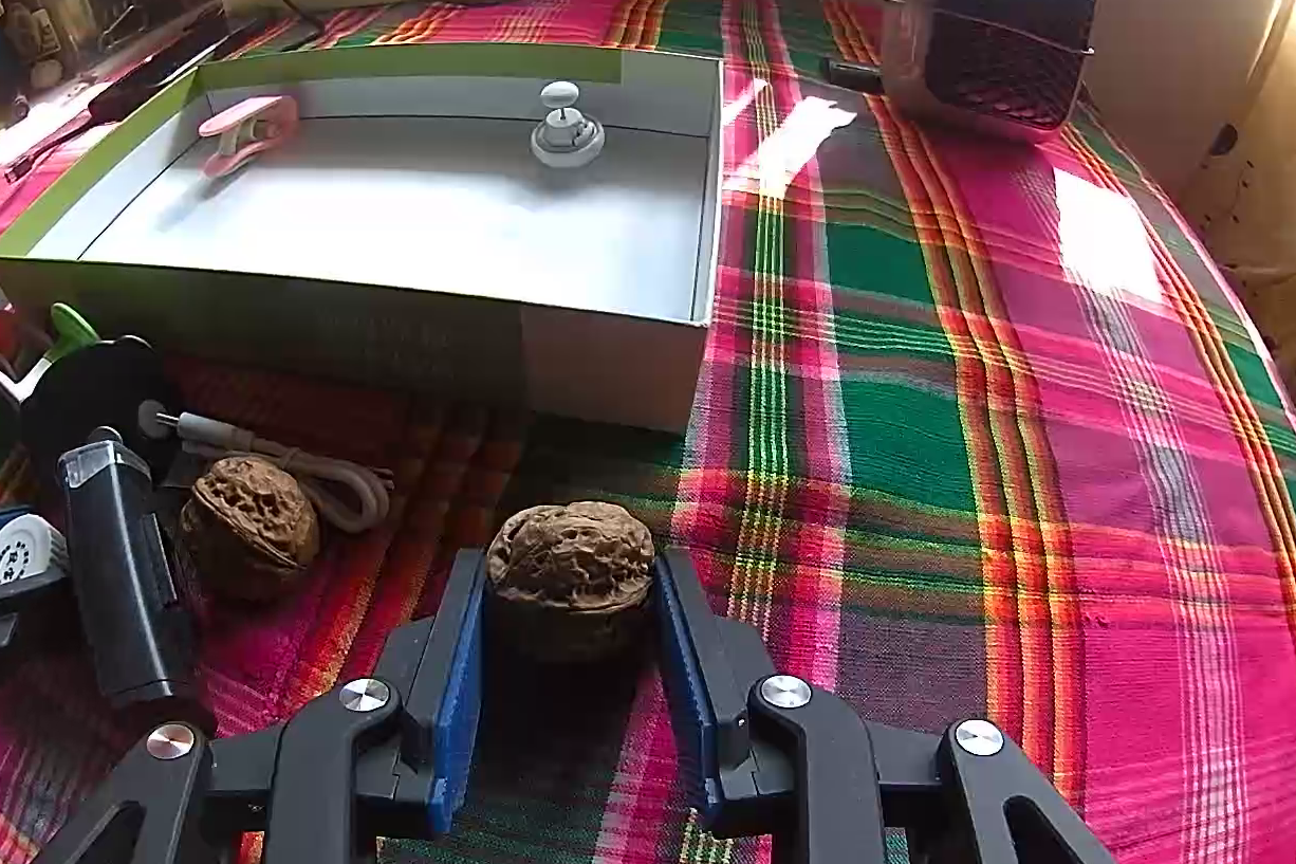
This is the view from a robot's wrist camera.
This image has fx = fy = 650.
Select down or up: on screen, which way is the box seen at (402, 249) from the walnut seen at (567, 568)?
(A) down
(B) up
B
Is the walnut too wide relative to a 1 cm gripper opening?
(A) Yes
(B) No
A
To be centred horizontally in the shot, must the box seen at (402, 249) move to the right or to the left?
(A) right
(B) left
A
